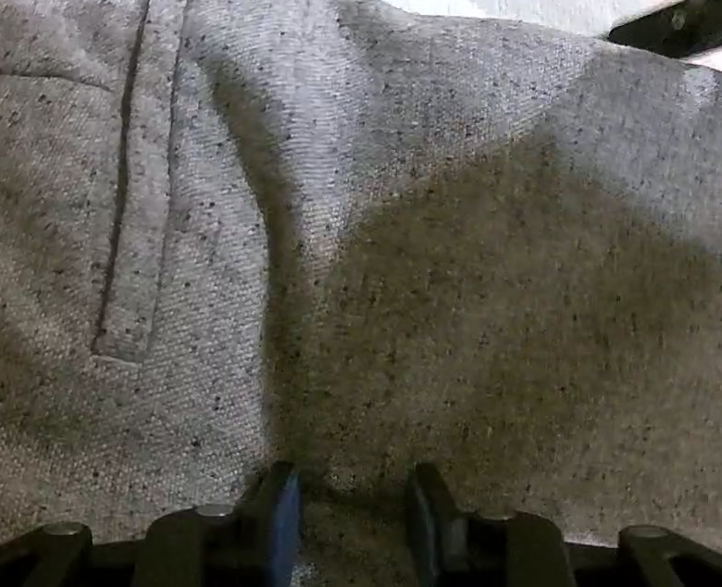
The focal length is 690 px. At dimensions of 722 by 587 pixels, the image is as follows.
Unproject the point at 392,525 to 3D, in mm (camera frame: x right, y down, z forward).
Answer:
(7, 48, 139)

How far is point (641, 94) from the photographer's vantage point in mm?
176

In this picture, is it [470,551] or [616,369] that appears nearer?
[470,551]

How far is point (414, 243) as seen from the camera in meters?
0.16

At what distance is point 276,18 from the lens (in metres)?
0.17

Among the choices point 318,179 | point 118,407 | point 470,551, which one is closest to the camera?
point 470,551

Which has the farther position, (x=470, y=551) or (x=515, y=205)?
(x=515, y=205)

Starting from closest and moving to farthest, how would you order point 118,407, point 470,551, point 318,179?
point 470,551, point 118,407, point 318,179

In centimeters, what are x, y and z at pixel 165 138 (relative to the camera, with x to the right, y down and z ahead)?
(-4.6, -3.7, 15.6)

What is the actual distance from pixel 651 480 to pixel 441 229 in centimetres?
7.7

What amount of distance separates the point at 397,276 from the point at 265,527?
2.75 inches

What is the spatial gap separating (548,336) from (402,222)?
0.140 ft

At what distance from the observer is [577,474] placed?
0.477 feet

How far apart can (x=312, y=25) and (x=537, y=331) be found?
97 millimetres

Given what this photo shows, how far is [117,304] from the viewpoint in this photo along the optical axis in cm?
14.2

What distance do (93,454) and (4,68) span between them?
3.81 inches

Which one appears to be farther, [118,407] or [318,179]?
[318,179]

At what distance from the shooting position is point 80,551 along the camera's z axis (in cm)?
8.5

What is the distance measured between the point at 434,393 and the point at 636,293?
56mm

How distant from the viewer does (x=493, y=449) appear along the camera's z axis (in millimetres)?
146

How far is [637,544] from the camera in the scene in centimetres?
8.7

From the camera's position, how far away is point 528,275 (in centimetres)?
15.8

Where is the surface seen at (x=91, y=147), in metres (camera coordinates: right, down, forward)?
(-0.063, -0.034, 0.150)
